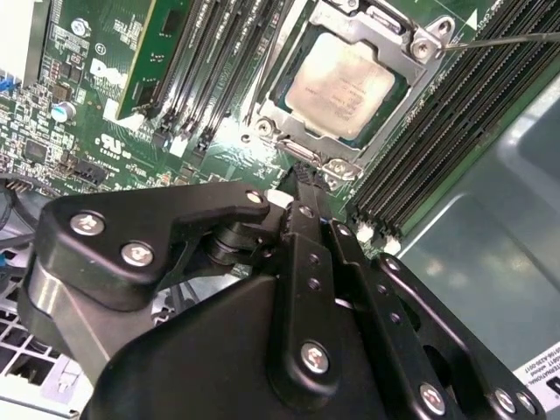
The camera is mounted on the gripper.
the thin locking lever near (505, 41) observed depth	6.2 inches
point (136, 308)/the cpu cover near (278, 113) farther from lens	the cpu cover near (278, 113)
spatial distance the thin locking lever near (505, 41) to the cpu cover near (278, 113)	4.3 inches
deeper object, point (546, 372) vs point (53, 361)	point (53, 361)
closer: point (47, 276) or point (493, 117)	point (47, 276)
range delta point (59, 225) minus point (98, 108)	-4.7 inches
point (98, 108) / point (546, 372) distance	9.0 inches
